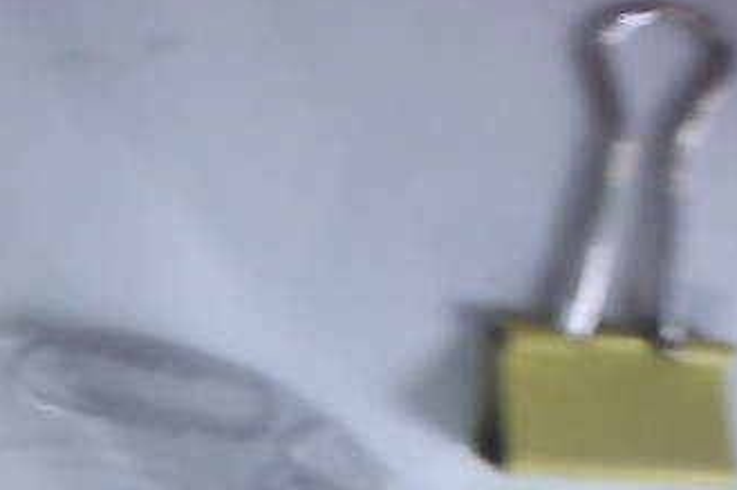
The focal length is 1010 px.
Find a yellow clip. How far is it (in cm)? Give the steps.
Position in the image: (585, 399)
Edges: (610, 12), (610, 477)
Span in pixels = 477 - 12 = 465 px
True span ~ 4.7 cm
Distance from the camera = focal length * true span / span in pixels = 1010 * 4.7 / 465 = 10.2 cm
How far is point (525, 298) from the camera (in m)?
0.109
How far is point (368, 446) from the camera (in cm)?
11.3
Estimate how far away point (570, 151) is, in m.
0.104
